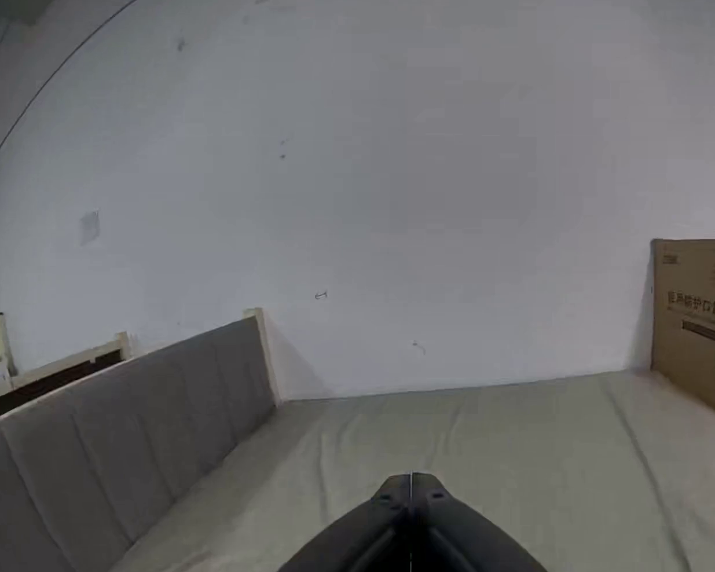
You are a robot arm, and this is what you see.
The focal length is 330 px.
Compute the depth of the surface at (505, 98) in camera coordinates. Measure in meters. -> 0.980 m.
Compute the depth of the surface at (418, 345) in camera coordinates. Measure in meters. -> 1.121 m.
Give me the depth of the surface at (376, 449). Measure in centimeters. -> 76.3 cm.
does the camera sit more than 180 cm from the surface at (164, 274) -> No.
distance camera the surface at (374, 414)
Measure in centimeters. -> 98.0 cm.
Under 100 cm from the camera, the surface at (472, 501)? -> Yes.
